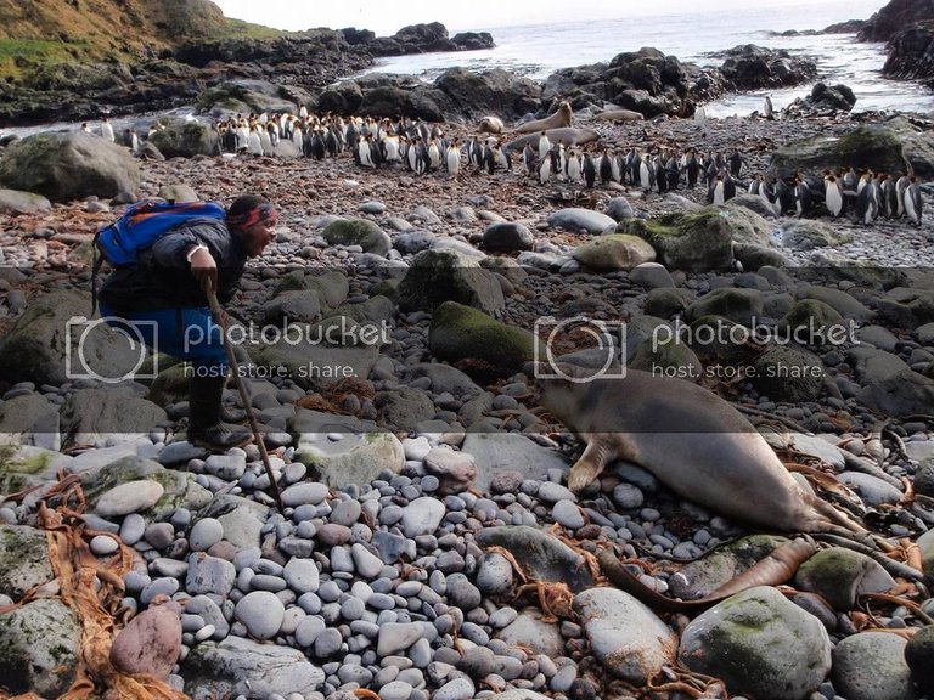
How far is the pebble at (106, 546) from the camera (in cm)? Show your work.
Edge pixels: (89, 545), (119, 545)
Actual size ≈ 13.1 cm
Apparent size = 119 - 89 = 30 px
Focal length ≈ 770 px
Distance from the camera = focal length × actual size / apparent size = 770 × 13.1 / 30 = 336.2 cm
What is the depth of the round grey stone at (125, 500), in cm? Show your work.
Edge pixels: (94, 509), (164, 489)
Actual size ≈ 33.7 cm
Apparent size = √((164 - 94)² + (509 - 489)²) = 73 px
Distance from the camera = focal length × actual size / apparent size = 770 × 33.7 / 73 = 355.5 cm
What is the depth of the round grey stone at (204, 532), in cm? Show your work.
Edge pixels: (189, 534), (223, 534)
Actual size ≈ 15.2 cm
Apparent size = 223 - 189 = 34 px
Distance from the camera = focal length × actual size / apparent size = 770 × 15.2 / 34 = 344.2 cm
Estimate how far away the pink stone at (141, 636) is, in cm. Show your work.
Edge pixels: (163, 603), (163, 681)
Actual size ≈ 28.6 cm
Apparent size = 681 - 603 = 78 px
Distance from the camera = focal length × actual size / apparent size = 770 × 28.6 / 78 = 282.3 cm
